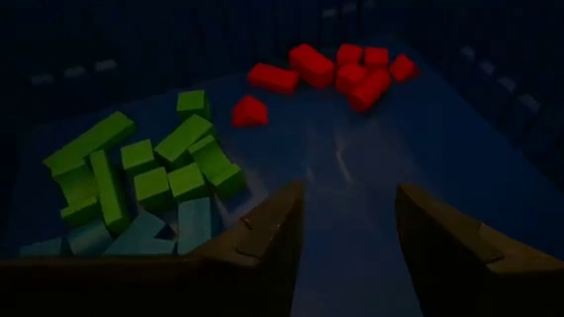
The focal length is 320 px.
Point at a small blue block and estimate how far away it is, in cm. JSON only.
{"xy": [89, 238], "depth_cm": 27.7}
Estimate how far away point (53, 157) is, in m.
0.332
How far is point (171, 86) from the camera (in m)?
0.422
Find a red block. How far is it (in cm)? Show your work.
Pixel: (311, 63)
Endpoints: (290, 50), (332, 81)
Span in the image = √((332 − 290)² + (81 − 50)²) = 52 px
True span ≈ 7.1 cm
Depth = focal length × true span / span in the image = 320 × 7.1 / 52 = 43.7 cm
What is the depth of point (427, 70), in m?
0.452
